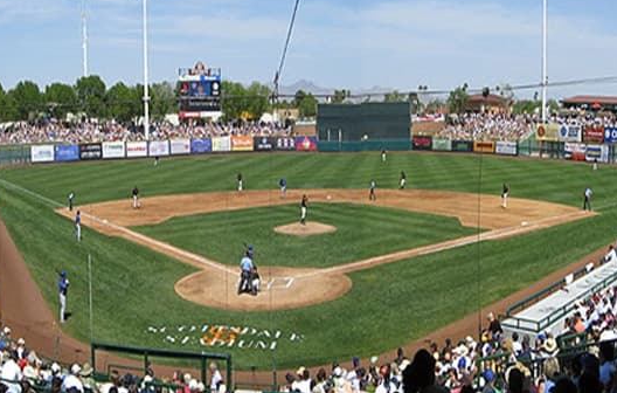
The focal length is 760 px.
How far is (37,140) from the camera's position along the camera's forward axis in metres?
73.5

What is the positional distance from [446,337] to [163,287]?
9.49 meters

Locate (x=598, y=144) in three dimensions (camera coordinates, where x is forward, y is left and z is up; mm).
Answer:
(58246, -22458, 4021)

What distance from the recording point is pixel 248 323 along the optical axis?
2060 cm

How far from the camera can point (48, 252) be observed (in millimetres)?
30017

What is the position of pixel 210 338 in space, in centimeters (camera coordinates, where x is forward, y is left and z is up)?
(1930, 245, -357)

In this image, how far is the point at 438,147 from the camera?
72137 mm

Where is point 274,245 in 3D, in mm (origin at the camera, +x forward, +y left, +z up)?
(30129, 1354, -1909)

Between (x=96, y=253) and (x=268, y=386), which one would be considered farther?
(x=96, y=253)

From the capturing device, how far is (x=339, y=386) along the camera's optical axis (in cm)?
1165

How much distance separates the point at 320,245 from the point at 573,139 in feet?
123

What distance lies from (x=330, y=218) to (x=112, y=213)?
440 inches

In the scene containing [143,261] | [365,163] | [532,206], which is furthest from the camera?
[365,163]

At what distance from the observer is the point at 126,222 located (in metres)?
36.0

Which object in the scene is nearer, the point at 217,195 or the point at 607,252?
the point at 607,252

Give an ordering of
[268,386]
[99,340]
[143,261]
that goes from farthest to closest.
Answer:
1. [143,261]
2. [99,340]
3. [268,386]

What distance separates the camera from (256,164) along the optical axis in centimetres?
6314

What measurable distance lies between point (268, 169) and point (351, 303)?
122 feet

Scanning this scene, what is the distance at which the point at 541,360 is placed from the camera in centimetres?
1063

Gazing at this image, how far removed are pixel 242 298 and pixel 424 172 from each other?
1367 inches

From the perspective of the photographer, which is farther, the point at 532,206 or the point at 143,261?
the point at 532,206

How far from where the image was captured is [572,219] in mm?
35346

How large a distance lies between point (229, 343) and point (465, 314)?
6.64 meters
